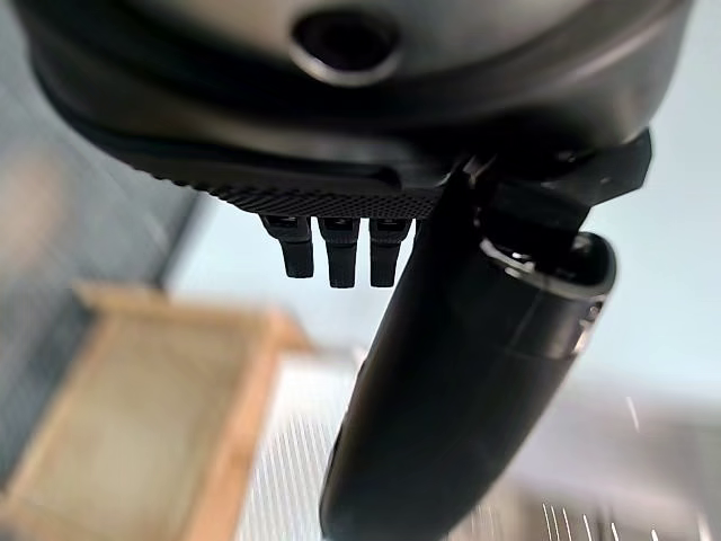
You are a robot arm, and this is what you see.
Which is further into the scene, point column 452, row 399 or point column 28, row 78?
Point column 28, row 78
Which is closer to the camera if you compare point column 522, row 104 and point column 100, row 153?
Point column 522, row 104
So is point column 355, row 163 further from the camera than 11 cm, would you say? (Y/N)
N
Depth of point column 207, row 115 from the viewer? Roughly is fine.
6 cm
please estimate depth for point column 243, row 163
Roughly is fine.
7 cm
